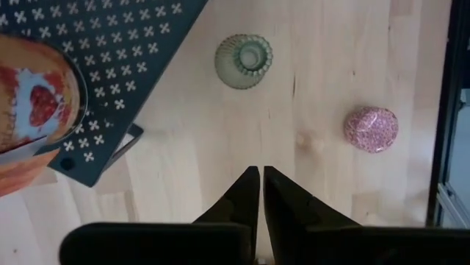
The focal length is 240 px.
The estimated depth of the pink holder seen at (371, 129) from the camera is 33 cm.
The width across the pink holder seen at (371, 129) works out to 7 cm.
